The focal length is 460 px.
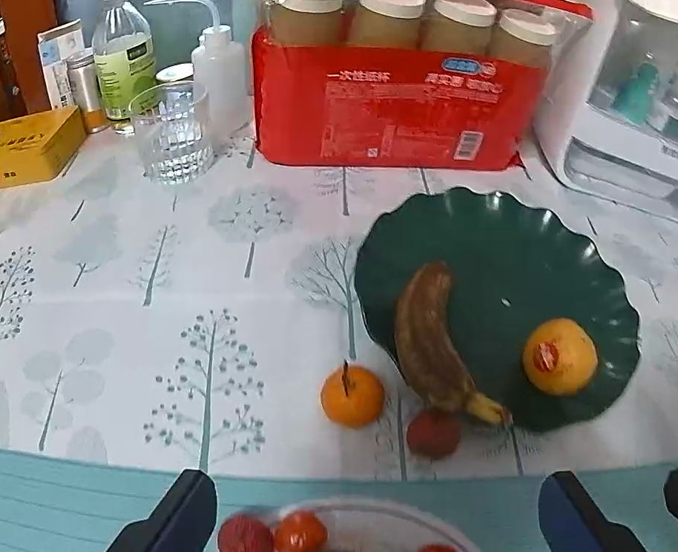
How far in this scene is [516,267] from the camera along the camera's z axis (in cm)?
38.4

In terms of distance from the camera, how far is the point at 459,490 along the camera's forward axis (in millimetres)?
258

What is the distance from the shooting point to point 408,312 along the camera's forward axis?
0.971 ft

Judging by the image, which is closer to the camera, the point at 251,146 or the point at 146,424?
the point at 146,424

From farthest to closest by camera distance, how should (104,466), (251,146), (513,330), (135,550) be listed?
(251,146) → (513,330) → (104,466) → (135,550)

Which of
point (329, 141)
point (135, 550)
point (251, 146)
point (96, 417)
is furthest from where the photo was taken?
point (251, 146)

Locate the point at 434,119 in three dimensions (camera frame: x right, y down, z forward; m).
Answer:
(0.091, -0.158, 0.432)

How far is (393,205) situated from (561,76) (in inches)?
10.12

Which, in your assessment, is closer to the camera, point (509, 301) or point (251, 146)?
point (509, 301)

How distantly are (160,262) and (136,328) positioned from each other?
0.229 feet

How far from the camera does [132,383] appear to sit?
299 millimetres

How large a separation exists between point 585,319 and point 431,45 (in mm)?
280

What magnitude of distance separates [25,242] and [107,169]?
13.1 cm

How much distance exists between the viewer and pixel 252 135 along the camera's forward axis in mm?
521

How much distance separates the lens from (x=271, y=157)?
0.471 m

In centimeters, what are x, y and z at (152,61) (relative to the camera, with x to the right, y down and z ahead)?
(-23.1, -27.4, 49.0)

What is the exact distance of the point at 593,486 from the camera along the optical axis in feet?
0.848

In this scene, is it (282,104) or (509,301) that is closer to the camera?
(509,301)

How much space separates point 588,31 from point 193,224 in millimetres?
438

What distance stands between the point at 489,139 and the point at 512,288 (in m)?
0.181

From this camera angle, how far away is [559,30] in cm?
37.6

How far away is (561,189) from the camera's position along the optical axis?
493 millimetres

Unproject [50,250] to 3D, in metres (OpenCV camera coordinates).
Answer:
(-0.285, -0.037, 0.387)
